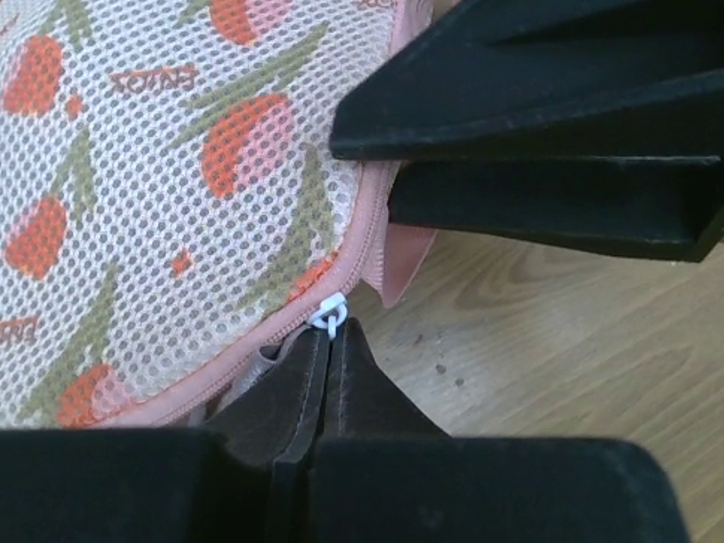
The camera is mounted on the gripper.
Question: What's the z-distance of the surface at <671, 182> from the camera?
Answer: 14.5cm

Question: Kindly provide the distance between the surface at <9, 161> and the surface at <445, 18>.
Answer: 11.9cm

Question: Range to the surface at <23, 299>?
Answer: 14.5cm

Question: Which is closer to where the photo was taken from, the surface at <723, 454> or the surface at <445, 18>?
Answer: The surface at <445, 18>

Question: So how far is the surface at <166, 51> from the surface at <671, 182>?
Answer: 13.5cm

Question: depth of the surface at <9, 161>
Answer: 15.3cm

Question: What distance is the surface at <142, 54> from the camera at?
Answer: 15.4cm

